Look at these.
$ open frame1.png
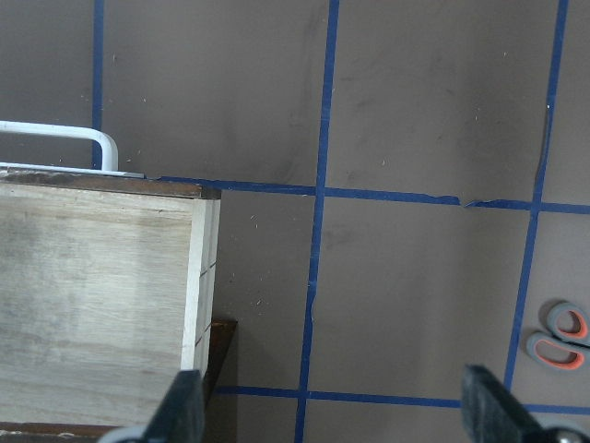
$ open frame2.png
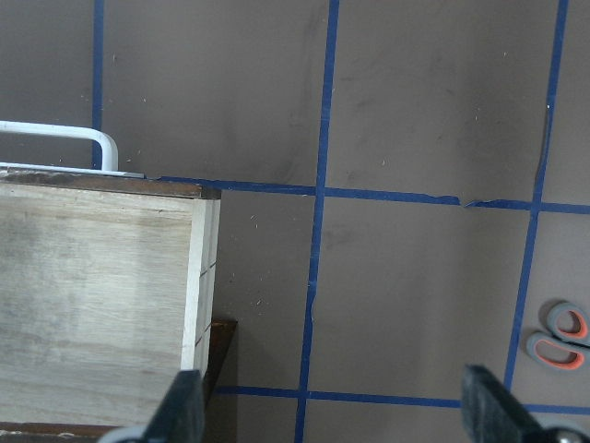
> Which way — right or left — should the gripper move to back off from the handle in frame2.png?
Right.
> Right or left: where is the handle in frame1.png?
Left.
